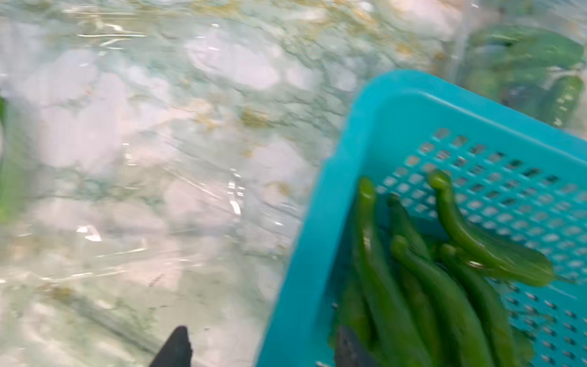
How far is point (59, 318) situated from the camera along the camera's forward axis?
194 millimetres

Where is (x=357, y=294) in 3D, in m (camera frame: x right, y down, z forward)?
(0.036, 0.059, 0.194)

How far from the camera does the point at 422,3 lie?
0.341 meters

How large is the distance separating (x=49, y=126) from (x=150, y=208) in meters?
0.101

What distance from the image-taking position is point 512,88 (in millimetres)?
268

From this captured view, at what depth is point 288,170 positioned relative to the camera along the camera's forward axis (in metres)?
0.257

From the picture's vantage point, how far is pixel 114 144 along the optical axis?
22.9 cm

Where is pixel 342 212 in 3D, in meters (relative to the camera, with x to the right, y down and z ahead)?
(0.021, 0.012, 0.148)

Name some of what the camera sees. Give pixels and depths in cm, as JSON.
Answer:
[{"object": "teal perforated basket", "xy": [315, 230], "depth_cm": 14.3}]

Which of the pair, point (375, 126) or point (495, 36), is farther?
point (495, 36)

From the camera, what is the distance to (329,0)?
1.036ft

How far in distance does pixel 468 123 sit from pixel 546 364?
0.614 feet

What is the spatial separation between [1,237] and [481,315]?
0.305m

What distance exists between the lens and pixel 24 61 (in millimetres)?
229

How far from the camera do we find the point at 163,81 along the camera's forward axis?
0.252 metres

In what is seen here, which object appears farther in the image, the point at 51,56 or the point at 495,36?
the point at 495,36

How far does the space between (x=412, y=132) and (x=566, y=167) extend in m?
0.079

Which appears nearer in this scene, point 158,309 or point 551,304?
point 158,309
